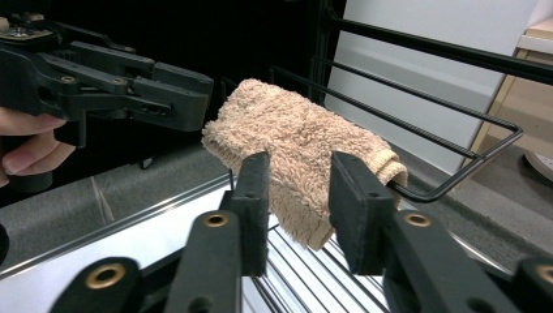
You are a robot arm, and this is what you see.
From the lens, the tan fluffy towel at column 294, row 131 is about 16.2 cm away.
The camera is separated from pixel column 501, row 134 by 117.5 cm.
The tan fluffy towel at column 294, row 131 and pixel column 502, row 191 sit about 166.8 cm from each other.
Between pixel column 534, row 17 and pixel column 464, row 44, the object deeper in the scene is pixel column 464, row 44.
The camera is separated from pixel column 476, row 30 by 106.7 cm.
Looking through the camera, pixel column 502, row 191 is about 139.1 cm away.
Of pixel column 536, row 137 and pixel column 68, row 262, the one farther from the camera is pixel column 536, row 137.
